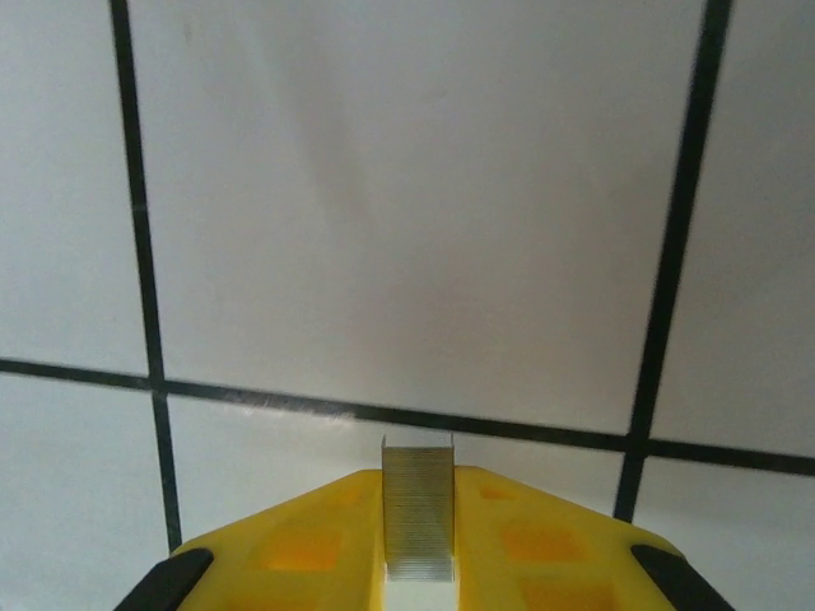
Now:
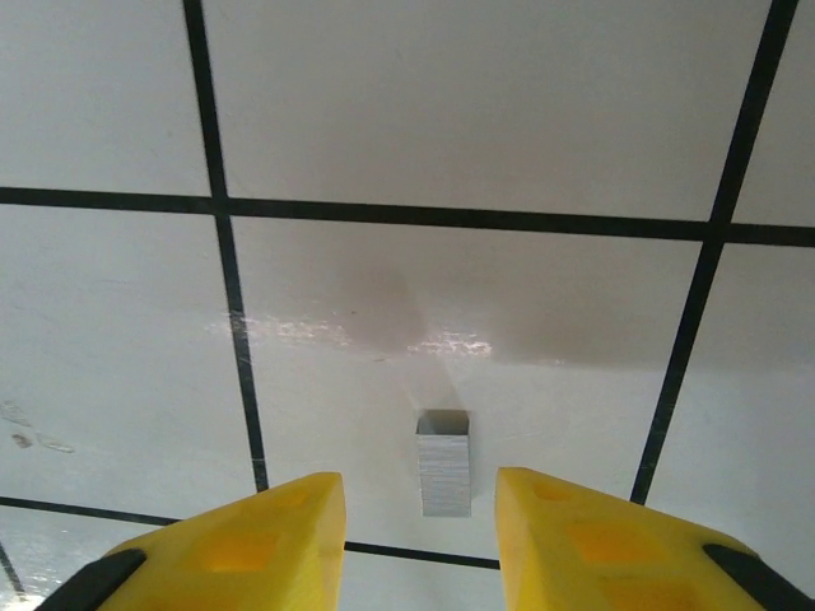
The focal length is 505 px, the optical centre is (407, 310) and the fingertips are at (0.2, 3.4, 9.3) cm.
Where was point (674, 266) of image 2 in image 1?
[600, 475]
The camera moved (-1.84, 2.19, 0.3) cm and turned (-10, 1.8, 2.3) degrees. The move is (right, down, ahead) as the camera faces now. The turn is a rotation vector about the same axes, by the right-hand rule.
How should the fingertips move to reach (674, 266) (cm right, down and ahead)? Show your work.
Same point in image 1: (600, 475)
Lens distortion: small
Without the rotation = (600, 475) rotated by (10, -1.8, -2.3) degrees = (579, 374)
Disparity in y = 374 − 266 = 108 px
Pixels from centre = 374 − 310 = 64 px
Depth = (focal length × move down − pixels from centre × move ahead) / disparity = (505 × 2.19 − 64 × 0.3) / 108 = (1105.95 − 19.2) / 108 = 1086.75 / 108 = 10.1 cm
Right of the camera = (x − centre x) × depth / focal length = (674 − 407) × 10.1 / 505 = 5.3 cm
Down from the camera = (y − centre y) × depth / focal length = (266 − 310) × 10.1 / 505 = -0.9 cm
From the fingertips = (right, down, depth) − fingertips = (5.3, -0.9, 10.1) − (0.2, 3.4, 9.3) = (5.1, -4.3, 0.8) cm
Between the fingers? no
